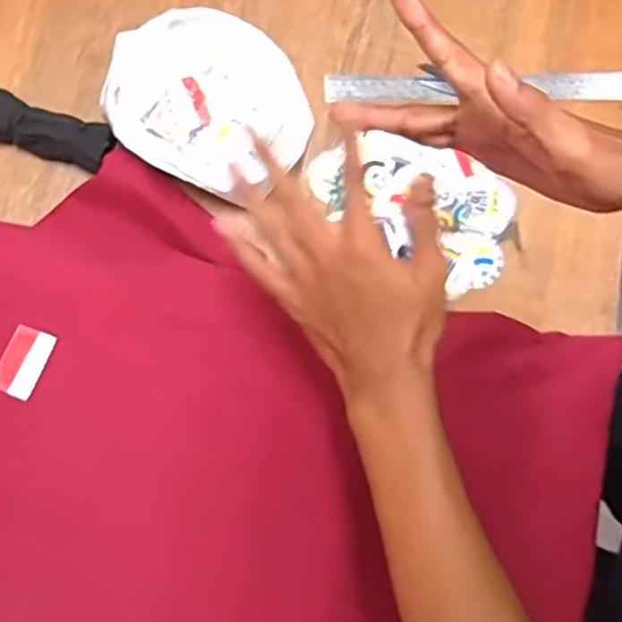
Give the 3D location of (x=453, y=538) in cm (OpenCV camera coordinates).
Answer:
(7.6, 12.2, 41.0)

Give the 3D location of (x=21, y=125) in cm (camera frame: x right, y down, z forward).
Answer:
(-27.4, -17.5, 64.6)

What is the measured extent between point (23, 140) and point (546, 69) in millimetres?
524

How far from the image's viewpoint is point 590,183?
382mm

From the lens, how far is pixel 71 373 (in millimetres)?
559

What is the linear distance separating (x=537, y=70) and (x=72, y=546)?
616 millimetres

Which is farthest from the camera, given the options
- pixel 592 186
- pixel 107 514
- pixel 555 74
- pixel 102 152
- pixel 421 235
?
pixel 555 74

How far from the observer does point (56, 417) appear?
0.561 meters

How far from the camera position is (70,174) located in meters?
0.672

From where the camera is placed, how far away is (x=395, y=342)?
0.454 meters

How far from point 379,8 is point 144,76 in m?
0.248

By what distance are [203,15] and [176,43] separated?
0.041m

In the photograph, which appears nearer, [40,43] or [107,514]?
[107,514]

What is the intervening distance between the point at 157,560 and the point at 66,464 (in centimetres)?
10.8

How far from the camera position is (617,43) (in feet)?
2.448

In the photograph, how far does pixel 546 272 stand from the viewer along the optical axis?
0.710 meters

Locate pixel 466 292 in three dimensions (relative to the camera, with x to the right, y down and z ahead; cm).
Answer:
(14.7, -2.0, 69.9)

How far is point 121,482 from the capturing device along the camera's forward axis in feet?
1.921

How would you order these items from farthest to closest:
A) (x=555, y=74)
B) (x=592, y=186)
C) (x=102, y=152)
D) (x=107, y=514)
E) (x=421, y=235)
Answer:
1. (x=555, y=74)
2. (x=102, y=152)
3. (x=107, y=514)
4. (x=421, y=235)
5. (x=592, y=186)

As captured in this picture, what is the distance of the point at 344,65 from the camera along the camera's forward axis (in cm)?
71.2

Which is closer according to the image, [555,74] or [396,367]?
[396,367]

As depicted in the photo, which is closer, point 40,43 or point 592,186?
point 592,186

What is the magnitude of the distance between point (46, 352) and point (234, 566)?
234 mm
